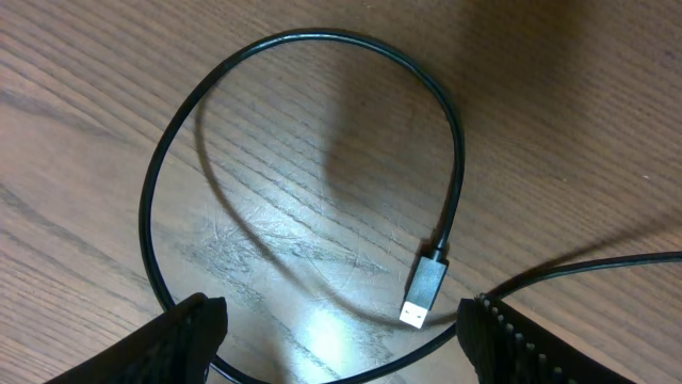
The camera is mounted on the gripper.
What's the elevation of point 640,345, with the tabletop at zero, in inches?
Its height is 0.0 inches.
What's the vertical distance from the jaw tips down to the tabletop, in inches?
I'd estimate 3.2 inches.
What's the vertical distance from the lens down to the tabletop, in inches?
It's 6.6 inches up.
